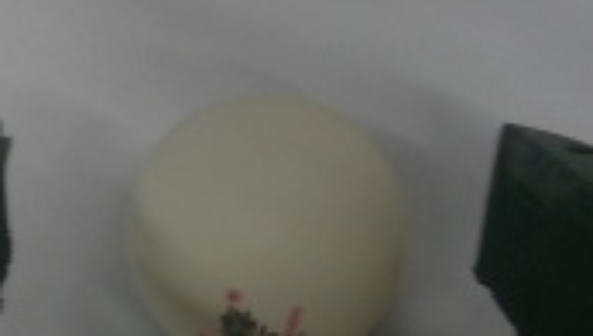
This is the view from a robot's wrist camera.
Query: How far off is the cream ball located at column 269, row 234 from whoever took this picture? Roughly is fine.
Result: 4 in
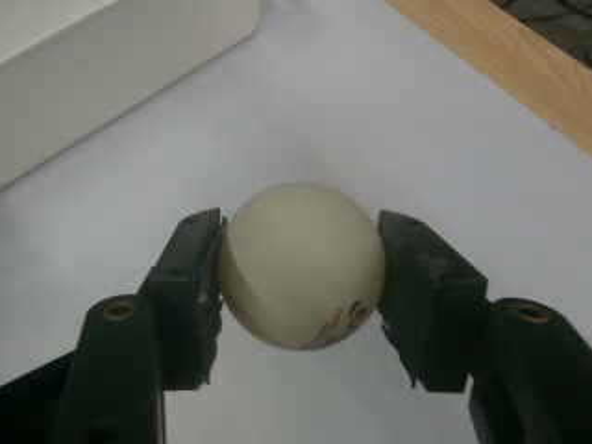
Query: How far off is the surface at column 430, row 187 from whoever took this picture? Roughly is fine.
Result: 12 in
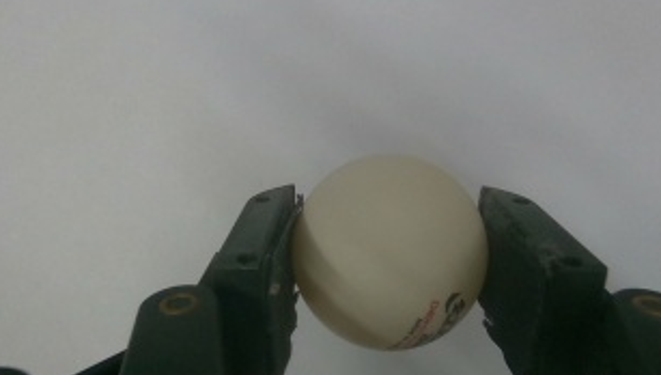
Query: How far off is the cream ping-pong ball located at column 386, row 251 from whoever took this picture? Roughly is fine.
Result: 3 in
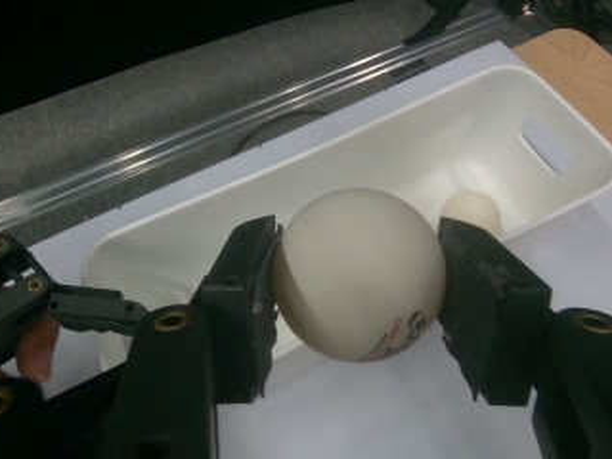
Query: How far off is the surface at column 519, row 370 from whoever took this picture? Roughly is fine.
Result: 3 in
